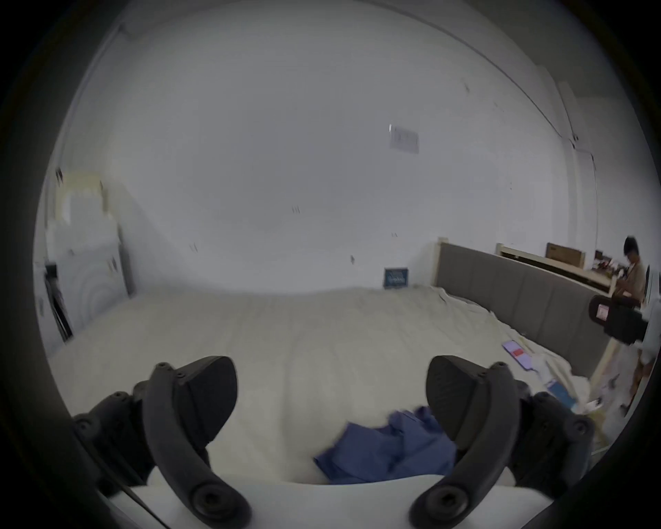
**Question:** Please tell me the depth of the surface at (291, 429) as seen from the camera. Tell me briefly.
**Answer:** It's roughly 31.5 centimeters from the lens.

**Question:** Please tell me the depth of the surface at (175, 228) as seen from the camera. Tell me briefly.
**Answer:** It's roughly 94.8 centimeters from the lens.

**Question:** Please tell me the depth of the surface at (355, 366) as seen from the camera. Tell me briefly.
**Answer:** It's roughly 52.6 centimeters from the lens.

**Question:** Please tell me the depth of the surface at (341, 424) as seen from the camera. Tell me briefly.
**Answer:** It's roughly 33.7 centimeters from the lens.

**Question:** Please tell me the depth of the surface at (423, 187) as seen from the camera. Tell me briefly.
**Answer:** It's roughly 113.4 centimeters from the lens.

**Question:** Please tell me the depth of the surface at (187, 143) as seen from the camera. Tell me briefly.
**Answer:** It's roughly 82.3 centimeters from the lens.

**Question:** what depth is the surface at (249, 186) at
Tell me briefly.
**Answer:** Its depth is about 97.4 centimeters.

